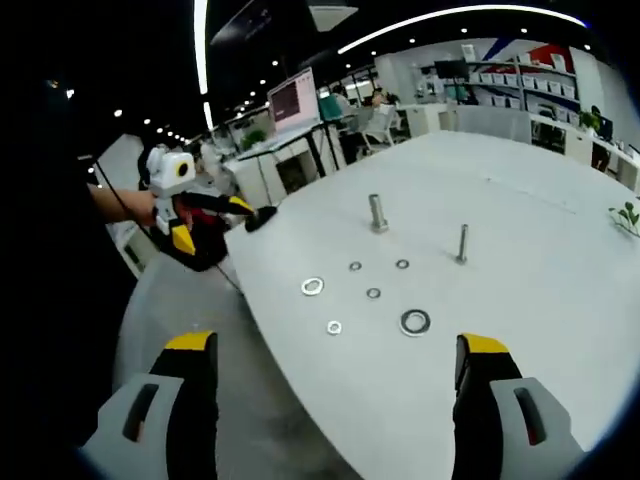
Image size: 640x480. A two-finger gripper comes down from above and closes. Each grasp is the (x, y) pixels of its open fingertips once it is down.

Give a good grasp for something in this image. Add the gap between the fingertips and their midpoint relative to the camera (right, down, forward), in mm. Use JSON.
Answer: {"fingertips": [[362, 218], [390, 203]], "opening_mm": 63, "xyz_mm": [87, -60, 362]}

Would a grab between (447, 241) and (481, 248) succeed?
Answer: Yes

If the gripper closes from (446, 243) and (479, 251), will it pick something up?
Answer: Yes

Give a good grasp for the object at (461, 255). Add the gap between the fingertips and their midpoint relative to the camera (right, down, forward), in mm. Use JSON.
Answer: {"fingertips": [[452, 244], [473, 250]], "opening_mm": 33, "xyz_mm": [185, 3, 247]}

